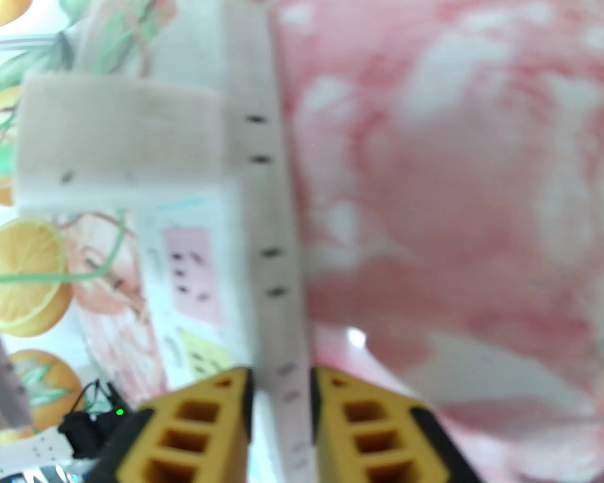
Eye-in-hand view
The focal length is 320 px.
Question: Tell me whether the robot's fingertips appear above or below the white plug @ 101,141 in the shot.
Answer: In the shot, the robot's fingertips are below the white plug @ 101,141.

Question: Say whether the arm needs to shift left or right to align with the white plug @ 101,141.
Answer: I'd say left.

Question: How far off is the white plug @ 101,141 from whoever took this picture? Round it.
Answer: The white plug @ 101,141 sits about 0.06 m away.

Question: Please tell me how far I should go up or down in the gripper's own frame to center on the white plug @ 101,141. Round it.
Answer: 0.07 m up relative to the gripper axis.

